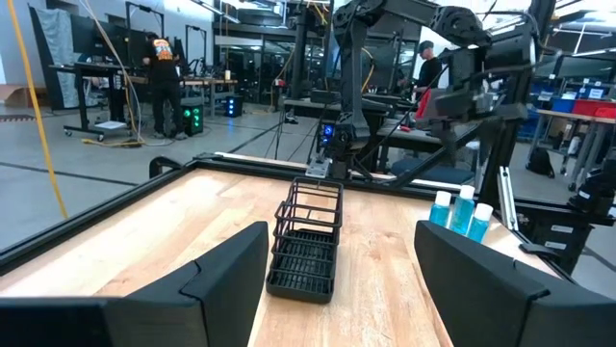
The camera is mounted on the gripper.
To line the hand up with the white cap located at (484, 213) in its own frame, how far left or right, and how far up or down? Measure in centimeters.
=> It's 24.4 cm to the right and 15.0 cm down.
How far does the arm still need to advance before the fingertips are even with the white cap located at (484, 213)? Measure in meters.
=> 0.311 m more.
